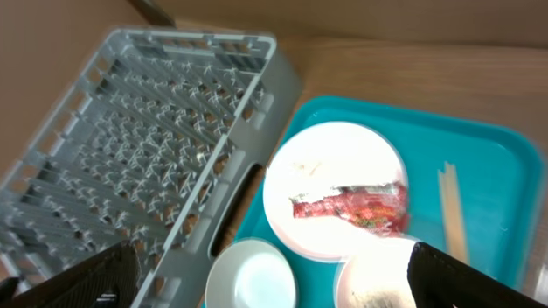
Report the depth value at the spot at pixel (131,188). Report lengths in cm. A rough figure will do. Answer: 53 centimetres
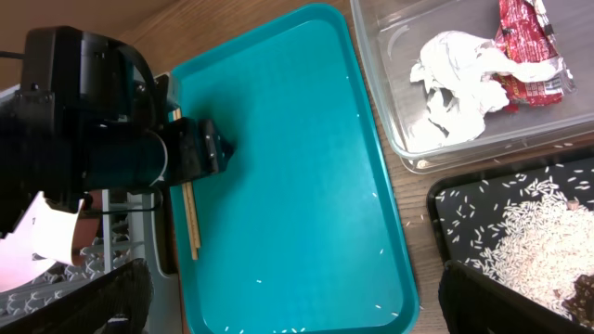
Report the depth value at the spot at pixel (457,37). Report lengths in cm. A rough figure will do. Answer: 28 centimetres
